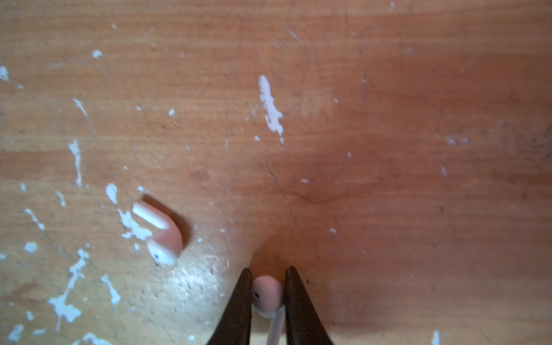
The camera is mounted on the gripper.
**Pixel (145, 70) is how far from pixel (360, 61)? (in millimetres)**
108 mm

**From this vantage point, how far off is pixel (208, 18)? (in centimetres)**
9.7 cm

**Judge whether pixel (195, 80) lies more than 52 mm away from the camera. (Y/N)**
Y

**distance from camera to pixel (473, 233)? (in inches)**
3.8 in

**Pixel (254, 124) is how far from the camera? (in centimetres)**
9.8 cm

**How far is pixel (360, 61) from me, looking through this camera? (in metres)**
0.096 m

